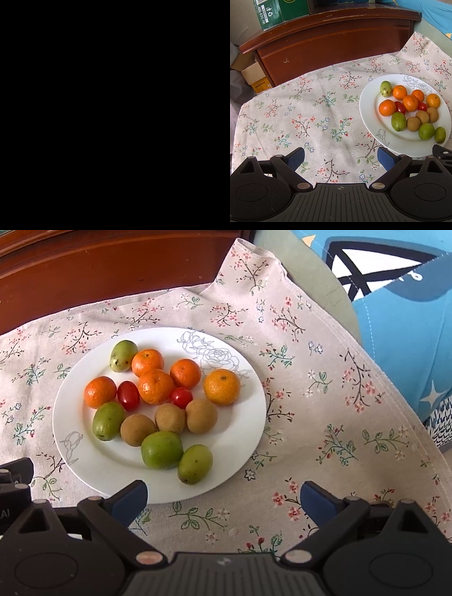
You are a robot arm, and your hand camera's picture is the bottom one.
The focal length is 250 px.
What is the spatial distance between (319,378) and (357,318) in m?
0.081

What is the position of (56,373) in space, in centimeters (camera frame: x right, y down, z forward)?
(-19.9, -4.9, 24.8)

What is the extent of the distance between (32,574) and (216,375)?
20.7 cm

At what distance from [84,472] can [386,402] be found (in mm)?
248

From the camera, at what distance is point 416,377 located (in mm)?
149

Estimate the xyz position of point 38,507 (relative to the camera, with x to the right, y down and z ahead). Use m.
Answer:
(-0.069, 0.034, 0.070)

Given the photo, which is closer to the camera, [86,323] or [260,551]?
[260,551]

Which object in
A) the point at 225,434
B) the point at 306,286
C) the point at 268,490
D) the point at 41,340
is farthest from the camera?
the point at 41,340

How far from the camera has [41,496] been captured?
0.168 metres

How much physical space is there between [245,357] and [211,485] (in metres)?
0.159

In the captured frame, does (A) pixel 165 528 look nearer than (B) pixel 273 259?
Yes

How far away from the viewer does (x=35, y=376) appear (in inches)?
9.55

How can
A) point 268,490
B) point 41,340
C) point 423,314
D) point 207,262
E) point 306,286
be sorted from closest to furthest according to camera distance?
point 423,314 → point 268,490 → point 306,286 → point 41,340 → point 207,262

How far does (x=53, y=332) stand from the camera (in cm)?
27.5

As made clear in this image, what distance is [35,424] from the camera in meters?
0.206

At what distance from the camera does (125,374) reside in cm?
24.9

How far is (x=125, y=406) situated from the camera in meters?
0.216

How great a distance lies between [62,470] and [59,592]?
7.37 inches

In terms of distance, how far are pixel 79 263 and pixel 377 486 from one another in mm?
439

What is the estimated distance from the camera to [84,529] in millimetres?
75

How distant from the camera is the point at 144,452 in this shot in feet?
0.594

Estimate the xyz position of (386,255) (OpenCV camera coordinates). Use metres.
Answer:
(0.123, -0.123, 0.137)

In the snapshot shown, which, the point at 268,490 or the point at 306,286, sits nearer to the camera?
the point at 268,490
